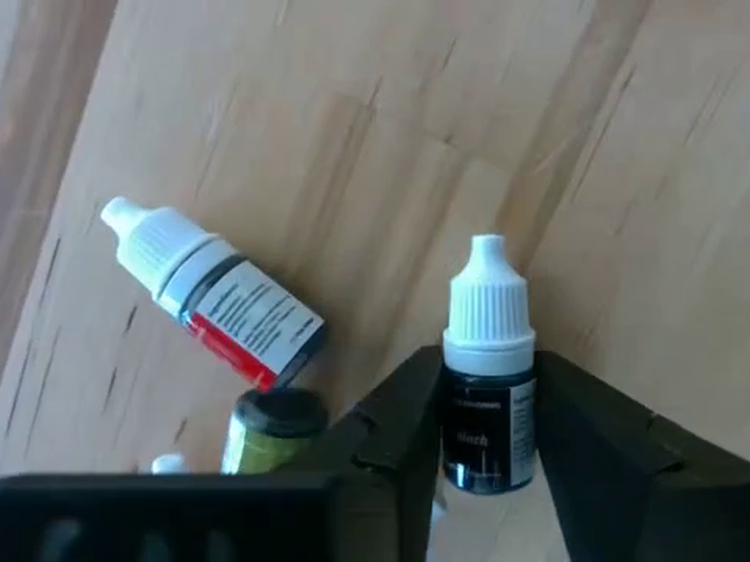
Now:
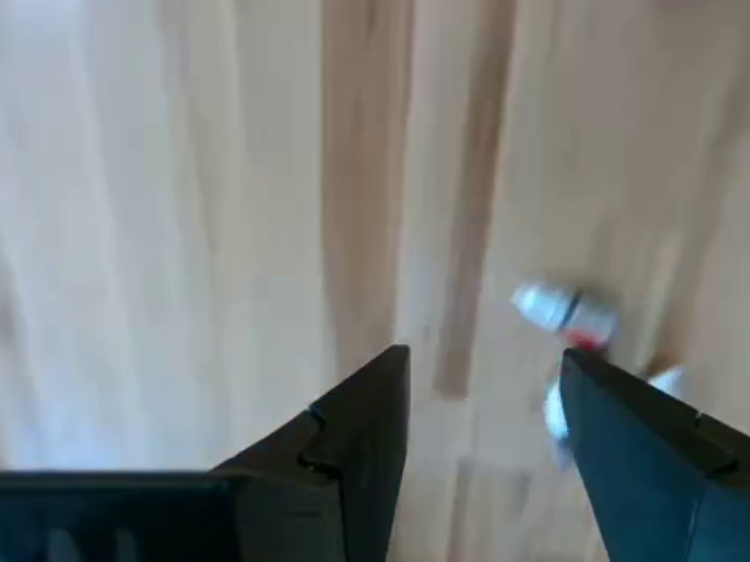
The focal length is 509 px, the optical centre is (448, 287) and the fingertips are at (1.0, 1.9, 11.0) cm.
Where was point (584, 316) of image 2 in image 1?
[243, 303]
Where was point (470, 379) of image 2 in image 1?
out of view
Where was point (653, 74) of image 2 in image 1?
out of view
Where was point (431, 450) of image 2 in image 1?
out of view
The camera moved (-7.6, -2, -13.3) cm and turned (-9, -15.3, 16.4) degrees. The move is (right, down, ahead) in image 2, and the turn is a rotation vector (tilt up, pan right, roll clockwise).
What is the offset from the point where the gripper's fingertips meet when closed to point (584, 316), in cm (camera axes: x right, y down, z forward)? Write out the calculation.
In image 1: (243, 303)
Lens distortion: small
With the camera's turn undone = (243, 303) rotated by (9, 15.3, -16.4) degrees = (388, 260)
Shift in x = 388 - 584 = -196 px
Pixels from centre = 388 - 448 = -60 px
Depth = (focal length · move right - pixels from centre · move ahead) / shift = (509 · (-7.6) - (-60) · (-13.3)) / (-196) = (-3868.4 - 798) / (-196) = -4666.4 / (-196) = 23.8 cm
Right of the camera = (x - centre x) · depth / focal length = (584 - 448) · 23.8 / 509 = 6.4 cm
Down from the camera = (y - centre y) · depth / focal length = (316 - 287) · 23.8 / 509 = 1.4 cm
Offset = (right, down, depth) - fingertips = (6.4, 1.4, 23.8) - (1.0, 1.9, 11.0) = (5.4, -0.5, 12.8) cm
Between the fingers? no
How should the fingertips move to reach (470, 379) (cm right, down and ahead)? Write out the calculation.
In image 1: out of view, so can't triangulate
Depth ≈ 27.5 cm
Right of the camera = (x - centre x) · depth / focal length = (470 - 448) · 27.5 / 509 = 1.2 cm
Down from the camera = (y - centre y) · depth / focal length = (379 - 287) · 27.5 / 509 = 5.0 cm
Offset = (right, down, depth) - fingertips = (1.2, 5.0, 27.5) - (1.0, 1.9, 11.0) = (0.2, 3.1, 16.5) cm
Between the fingers? no
